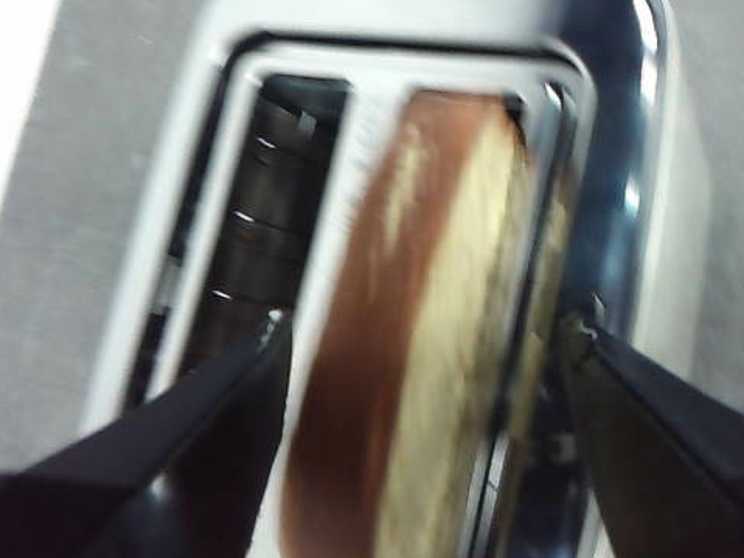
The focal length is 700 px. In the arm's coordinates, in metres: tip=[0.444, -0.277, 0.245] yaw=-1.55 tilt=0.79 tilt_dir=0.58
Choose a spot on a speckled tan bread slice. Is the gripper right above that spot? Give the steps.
Speckled tan bread slice: pixel (417, 334)
Going straight down, the gripper lands at: (512, 350)
Gap right in the picture ≈ -0.020 m
Gap up in the picture ≈ 0.004 m
Picture right, in the arm's axes = (cos(yaw), sin(yaw)) = (cos(-1.55), sin(-1.55)) = (0.021, -1.000)
Picture up, in the arm's axes = (-sin(yaw), cos(yaw)) = (1.000, 0.021)
Move = gap right × picture right + gap up × picture up = -0.020 × (0.021, -1.000) + 0.004 × (1.000, 0.021) = (0.004, 0.020) m
New position = tip + move = (0.444, -0.277) + (0.004, 0.020) = (0.448, -0.257) m
Distance to move = √(0.004² + 0.020²) = 0.02040 m
Lined up (within 0.02 m)? 0.02040 ≥ 0.02, so no
